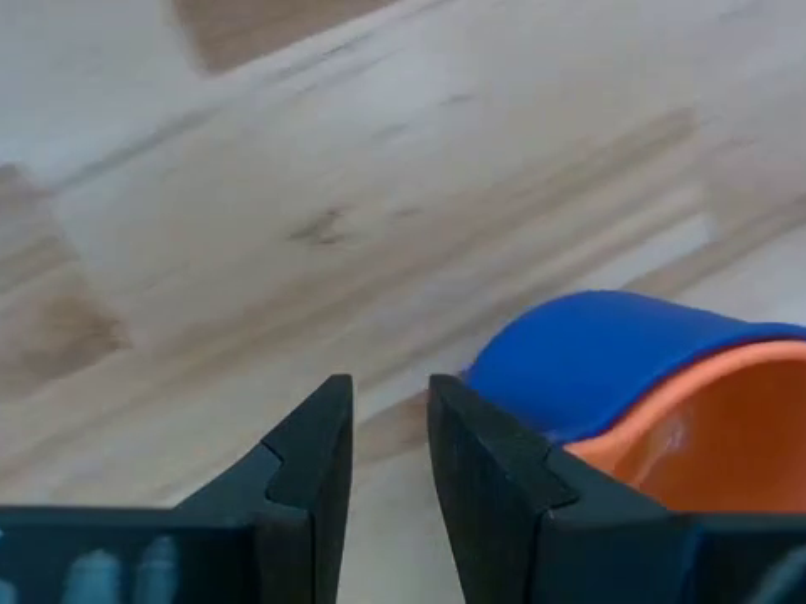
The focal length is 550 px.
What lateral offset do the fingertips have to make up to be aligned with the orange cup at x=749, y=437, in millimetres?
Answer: right 89 millimetres
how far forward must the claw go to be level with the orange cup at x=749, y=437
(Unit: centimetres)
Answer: roughly 1.7 centimetres
